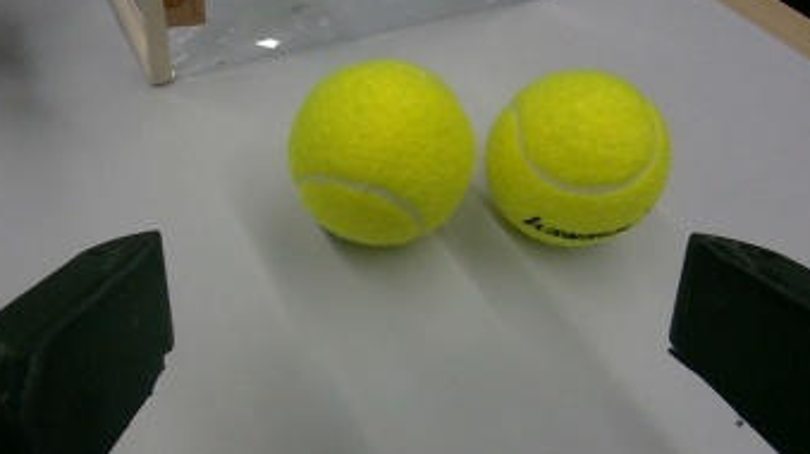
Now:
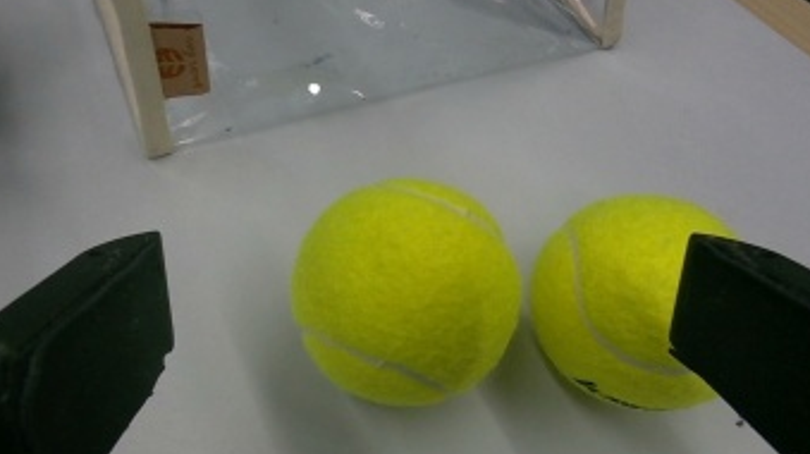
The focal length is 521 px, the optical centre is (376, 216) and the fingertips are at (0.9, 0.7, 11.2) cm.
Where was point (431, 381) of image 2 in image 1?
[405, 201]
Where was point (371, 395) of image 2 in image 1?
[356, 232]
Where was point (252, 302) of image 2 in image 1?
[251, 189]
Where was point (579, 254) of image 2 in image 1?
[519, 113]
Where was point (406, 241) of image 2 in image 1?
[380, 89]
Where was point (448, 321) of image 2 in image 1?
[416, 147]
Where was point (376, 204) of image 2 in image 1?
[354, 69]
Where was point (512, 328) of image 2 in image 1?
[468, 168]
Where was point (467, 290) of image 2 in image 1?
[430, 125]
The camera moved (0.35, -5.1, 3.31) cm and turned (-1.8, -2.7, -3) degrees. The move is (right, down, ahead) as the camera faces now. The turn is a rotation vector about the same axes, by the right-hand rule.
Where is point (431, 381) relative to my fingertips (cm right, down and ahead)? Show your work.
In image 1: (405, 201)
Lens distortion: small
Without the rotation = (405, 201) rotated by (1.8, 2.7, 3) degrees = (431, 187)
Disparity in y = 187 - 381 = -194 px
Pixels from centre = 187 - 216 = -29 px
Depth = (focal length * move down - pixels from centre * move ahead) / disparity = (521 * (-5.1) - (-29) * 3.31) / (-194) = (-2657.1 - (-95.99)) / (-194) = -2561.11 / (-194) = 13.2 cm
Right of the camera = (x - centre x) * depth / focal length = (431 - 376) * 13.2 / 521 = 1.4 cm
Down from the camera = (y - centre y) * depth / focal length = (381 - 216) * 13.2 / 521 = 4.2 cm
From the fingertips = (right, down, depth) - fingertips = (1.4, 4.2, 13.2) - (0.9, 0.7, 11.2) = (0.5, 3.5, 2.0) cm
Between the fingers? no
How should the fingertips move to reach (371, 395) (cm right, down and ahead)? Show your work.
In image 1: (356, 232)
Lens distortion: small
Without the rotation = (356, 232) rotated by (1.8, 2.7, 3) degrees = (380, 215)
Disparity in y = 215 - 395 = -180 px
Pixels from centre = 215 - 216 = -1 px
Depth = (focal length * move down - pixels from centre * move ahead) / disparity = (521 * (-5.1) - (-1) * 3.31) / (-180) = (-2657.1 - (-3.31)) / (-180) = -2653.79 / (-180) = 14.7 cm
Right of the camera = (x - centre x) * depth / focal length = (371 - 376) * 14.7 / 521 = -0.1 cm
Down from the camera = (y - centre y) * depth / focal length = (395 - 216) * 14.7 / 521 = 5.1 cm
From the fingertips = (right, down, depth) - fingertips = (-0.1, 5.1, 14.7) - (0.9, 0.7, 11.2) = (-1.0, 4.4, 3.5) cm
Between the fingers? no
